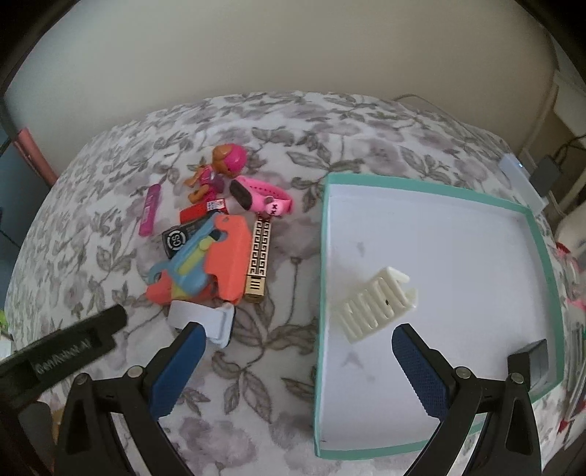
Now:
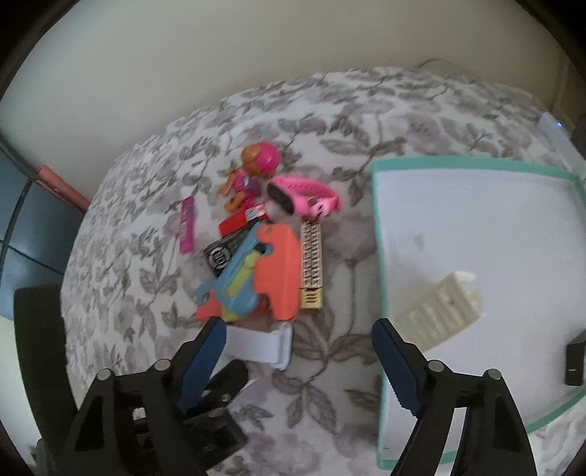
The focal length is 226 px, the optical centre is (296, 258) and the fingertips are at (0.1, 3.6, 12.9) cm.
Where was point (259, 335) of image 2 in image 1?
[203, 308]
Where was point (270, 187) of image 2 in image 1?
[232, 184]
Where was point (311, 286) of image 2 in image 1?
[256, 274]
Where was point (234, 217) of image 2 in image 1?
[195, 207]
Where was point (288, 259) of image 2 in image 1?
[239, 246]
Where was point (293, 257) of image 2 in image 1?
[243, 245]
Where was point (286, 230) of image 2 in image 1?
[241, 221]
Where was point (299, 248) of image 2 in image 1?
[250, 239]
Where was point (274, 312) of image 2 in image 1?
[220, 292]
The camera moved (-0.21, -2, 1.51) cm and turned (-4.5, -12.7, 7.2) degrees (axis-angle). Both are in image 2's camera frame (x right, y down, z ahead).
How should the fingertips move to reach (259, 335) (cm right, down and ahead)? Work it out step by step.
Match in image 1: (203, 308)
Lens distortion: small
Corrected for the turn = (203, 308) rotated by (4.5, 12.7, -7.2) degrees = (264, 295)
Shift in y = 295 - 335 = -40 px
Pixels from centre = 295 - 258 = 37 px
Depth = (focal length * move down - pixels from centre * move ahead) / shift = (226 * (-2) - 37 * 1.51) / (-40) = (-452 - 55.87) / (-40) = -507.87 / (-40) = 12.7 cm
Right of the camera ≈ -2.2 cm
Down from the camera ≈ 4.6 cm
Offset = (right, down, depth) - fingertips = (-2.2, 4.6, 12.7) - (0.1, 3.6, 12.9) = (-2.3, 1.0, -0.2) cm
Between the fingers? maybe
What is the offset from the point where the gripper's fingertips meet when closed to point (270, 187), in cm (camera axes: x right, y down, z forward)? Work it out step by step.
Match in image 1: (232, 184)
Lens distortion: too large to triangulate
Estimated depth ≈ 19.4 cm
Right of the camera ≈ -2.4 cm
Down from the camera ≈ -6.3 cm
Offset = (right, down, depth) - fingertips = (-2.4, -6.3, 19.4) - (0.1, 3.6, 12.9) = (-2.5, -9.9, 6.5) cm
Between the fingers? no
